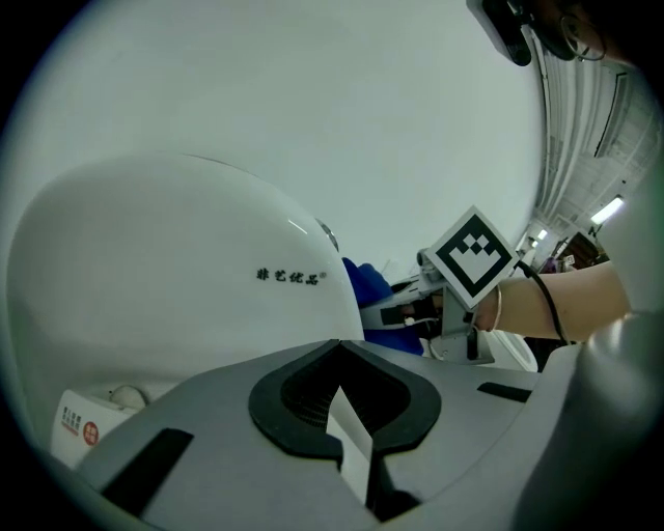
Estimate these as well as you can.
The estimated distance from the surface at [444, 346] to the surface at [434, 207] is 714 mm.
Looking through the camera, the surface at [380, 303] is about 169 mm away.
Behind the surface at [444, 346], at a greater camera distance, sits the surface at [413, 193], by 418 mm.
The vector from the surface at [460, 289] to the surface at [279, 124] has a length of 441 mm.
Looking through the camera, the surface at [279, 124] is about 275 mm away.
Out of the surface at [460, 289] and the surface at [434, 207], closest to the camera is the surface at [460, 289].
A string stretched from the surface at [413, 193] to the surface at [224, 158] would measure 629 mm.
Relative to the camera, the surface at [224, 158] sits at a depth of 273 mm.
